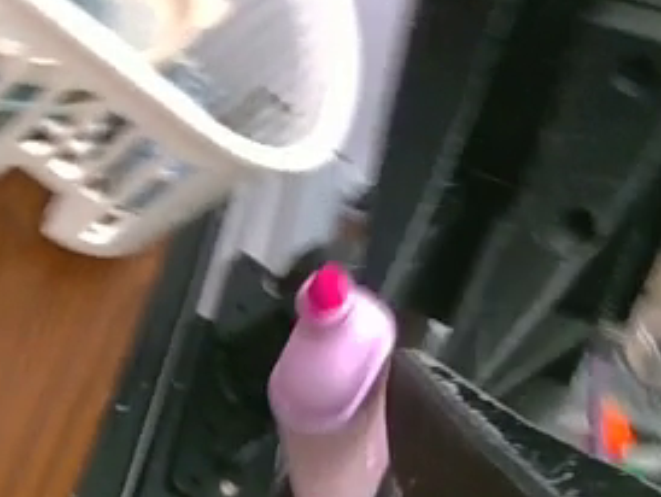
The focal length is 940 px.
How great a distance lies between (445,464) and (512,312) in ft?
0.28

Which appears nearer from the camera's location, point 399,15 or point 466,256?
point 466,256

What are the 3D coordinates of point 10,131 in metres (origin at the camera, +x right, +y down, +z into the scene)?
(-0.170, -0.062, 0.481)

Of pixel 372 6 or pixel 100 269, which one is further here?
pixel 372 6

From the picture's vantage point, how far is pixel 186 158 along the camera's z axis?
1.538 feet

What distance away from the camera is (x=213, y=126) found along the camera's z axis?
1.480ft

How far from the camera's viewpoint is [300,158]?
49.5 cm

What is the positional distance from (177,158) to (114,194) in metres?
0.05

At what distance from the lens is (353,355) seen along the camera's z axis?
19.5 centimetres

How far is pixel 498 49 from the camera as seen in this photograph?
20.3 centimetres

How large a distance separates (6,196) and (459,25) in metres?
0.41

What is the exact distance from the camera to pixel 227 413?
58.5 cm

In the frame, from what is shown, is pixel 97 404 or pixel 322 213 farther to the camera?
pixel 322 213

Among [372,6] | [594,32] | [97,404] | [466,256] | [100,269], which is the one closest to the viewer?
[594,32]

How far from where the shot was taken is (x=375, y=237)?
0.678ft

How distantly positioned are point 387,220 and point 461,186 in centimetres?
2.5

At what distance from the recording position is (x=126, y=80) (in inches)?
16.75

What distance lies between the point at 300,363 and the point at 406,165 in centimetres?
4.8

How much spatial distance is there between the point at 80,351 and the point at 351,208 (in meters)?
0.32

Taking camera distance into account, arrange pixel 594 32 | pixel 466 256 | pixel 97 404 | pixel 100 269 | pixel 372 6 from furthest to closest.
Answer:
pixel 372 6, pixel 100 269, pixel 97 404, pixel 466 256, pixel 594 32

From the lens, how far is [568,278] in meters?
0.20

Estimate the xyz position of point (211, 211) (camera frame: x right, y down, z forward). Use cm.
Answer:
(-8.8, -2.7, 68.2)

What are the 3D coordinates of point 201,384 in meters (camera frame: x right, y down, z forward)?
(-0.081, 0.084, 0.582)
